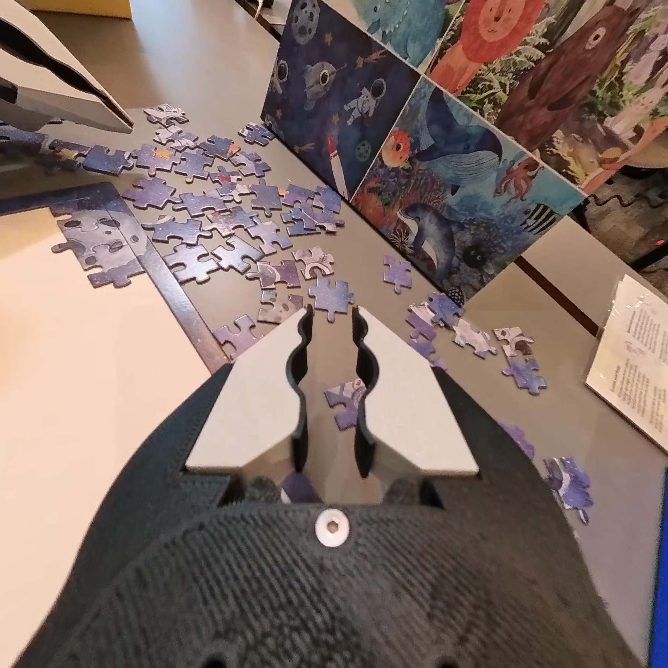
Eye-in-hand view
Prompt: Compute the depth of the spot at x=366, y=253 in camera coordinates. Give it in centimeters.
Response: 26.3 centimeters

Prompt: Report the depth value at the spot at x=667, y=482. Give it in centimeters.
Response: 22.1 centimeters

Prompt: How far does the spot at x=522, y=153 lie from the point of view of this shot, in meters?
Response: 0.198 meters

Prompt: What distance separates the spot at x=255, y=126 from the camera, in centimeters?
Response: 30.8 centimeters

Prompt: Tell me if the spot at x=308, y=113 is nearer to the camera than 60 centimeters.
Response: yep

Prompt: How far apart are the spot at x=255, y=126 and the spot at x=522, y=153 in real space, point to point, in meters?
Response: 0.266 meters

